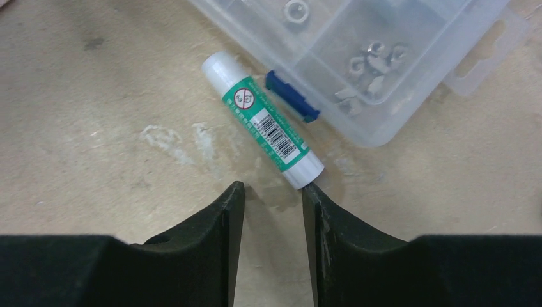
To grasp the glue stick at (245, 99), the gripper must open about 0.7 in.
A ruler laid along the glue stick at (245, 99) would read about 3.1 in.
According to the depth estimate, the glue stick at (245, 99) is 5.2 in from the camera.
